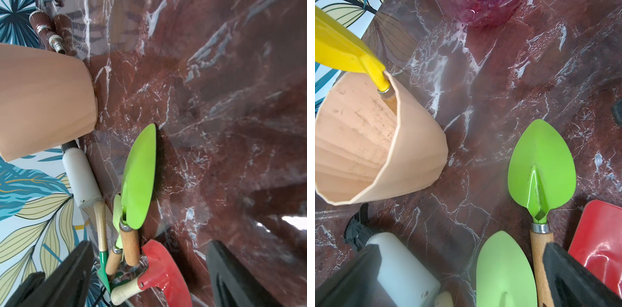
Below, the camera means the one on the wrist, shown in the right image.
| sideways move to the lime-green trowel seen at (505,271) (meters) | 0.052 to the right |
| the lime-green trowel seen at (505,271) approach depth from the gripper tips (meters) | 0.057 |
